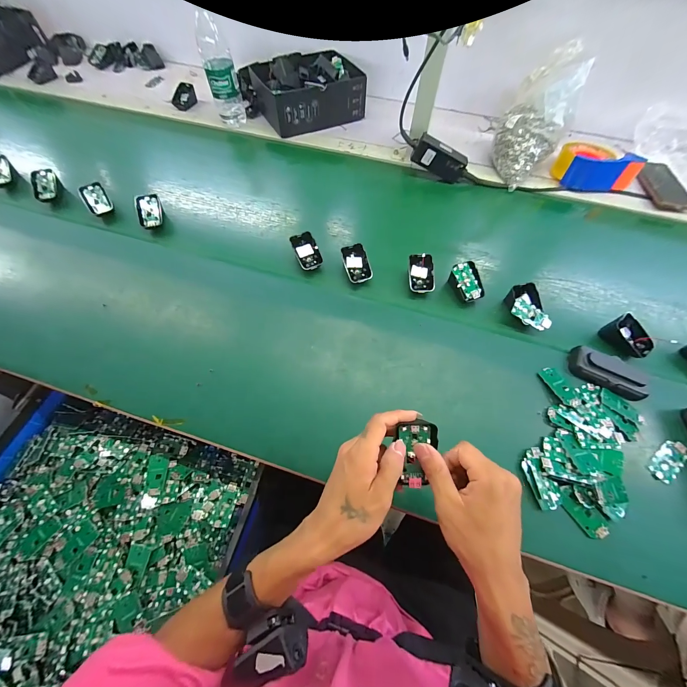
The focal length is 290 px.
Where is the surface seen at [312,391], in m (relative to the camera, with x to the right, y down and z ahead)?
(-0.048, 0.073, 0.447)

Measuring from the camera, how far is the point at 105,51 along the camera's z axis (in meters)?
0.91

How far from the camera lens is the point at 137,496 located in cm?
46.3

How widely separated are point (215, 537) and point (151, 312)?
0.38 meters

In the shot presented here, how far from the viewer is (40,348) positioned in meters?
0.44

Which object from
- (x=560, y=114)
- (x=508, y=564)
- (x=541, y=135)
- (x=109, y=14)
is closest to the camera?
(x=508, y=564)

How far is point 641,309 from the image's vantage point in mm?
520

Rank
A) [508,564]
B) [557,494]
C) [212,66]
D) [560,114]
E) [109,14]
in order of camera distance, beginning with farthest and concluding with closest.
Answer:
[109,14], [212,66], [560,114], [557,494], [508,564]

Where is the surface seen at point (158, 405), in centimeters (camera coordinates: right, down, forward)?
(-27.0, 9.0, 42.4)

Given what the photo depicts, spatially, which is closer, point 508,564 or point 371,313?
point 508,564

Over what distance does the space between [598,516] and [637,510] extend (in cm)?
6.0

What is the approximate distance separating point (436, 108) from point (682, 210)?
0.61 metres

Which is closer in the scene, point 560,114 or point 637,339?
point 637,339

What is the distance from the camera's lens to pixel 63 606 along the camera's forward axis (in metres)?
0.41

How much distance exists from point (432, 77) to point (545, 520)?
0.80 meters

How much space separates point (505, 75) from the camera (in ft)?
2.48

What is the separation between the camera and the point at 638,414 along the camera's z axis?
0.43 m

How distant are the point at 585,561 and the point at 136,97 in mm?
1412

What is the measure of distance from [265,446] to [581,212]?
832mm

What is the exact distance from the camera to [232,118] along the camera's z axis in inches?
29.59

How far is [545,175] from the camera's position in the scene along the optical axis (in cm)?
70.3

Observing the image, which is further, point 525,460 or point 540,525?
point 540,525

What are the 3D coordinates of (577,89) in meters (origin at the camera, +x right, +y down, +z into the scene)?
(0.404, -0.441, 0.510)
